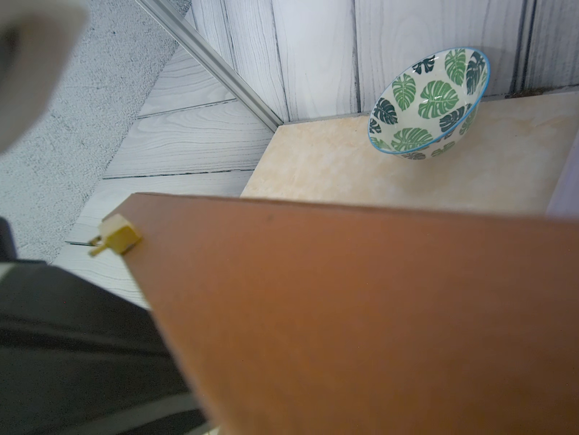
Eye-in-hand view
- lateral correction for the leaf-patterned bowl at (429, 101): right
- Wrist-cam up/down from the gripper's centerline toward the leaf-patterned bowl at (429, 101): up
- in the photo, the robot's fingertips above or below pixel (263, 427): above
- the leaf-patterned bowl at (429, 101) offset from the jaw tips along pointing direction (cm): 26
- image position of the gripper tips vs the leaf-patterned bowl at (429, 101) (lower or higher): lower
